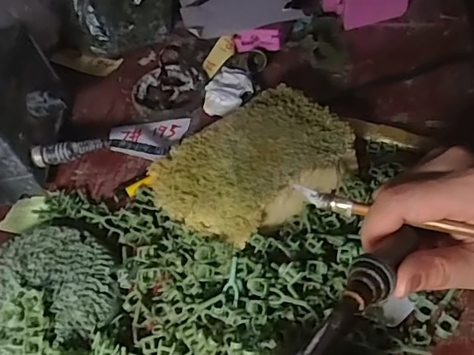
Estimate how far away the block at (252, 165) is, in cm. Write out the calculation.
Edges: (170, 218), (339, 116)
Actual span ~ 14.8 cm
Apparent span = sqrt((339 - 170)**2 + (218 - 116)**2) = 197 px
Focal length ~ 480 px
Distance = focal length * actual span / apparent span = 480 * 14.8 / 197 = 36.1 cm
